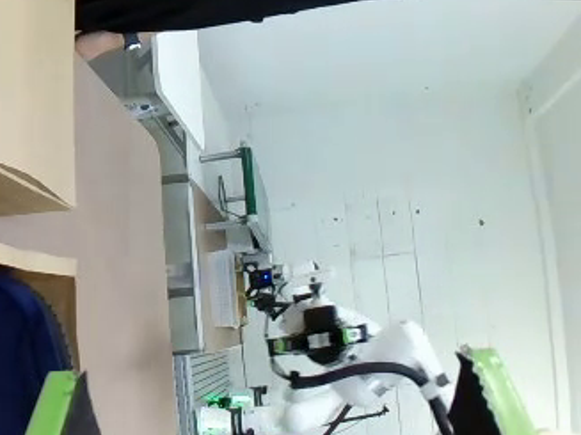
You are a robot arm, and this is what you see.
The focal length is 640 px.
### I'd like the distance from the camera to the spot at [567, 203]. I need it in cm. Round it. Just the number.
295

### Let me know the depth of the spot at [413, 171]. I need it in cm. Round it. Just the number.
329

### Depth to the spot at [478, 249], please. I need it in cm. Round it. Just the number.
317

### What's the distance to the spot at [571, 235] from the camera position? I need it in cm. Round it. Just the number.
292

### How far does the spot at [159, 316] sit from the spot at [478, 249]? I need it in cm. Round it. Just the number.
237

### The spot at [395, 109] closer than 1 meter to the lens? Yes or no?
no

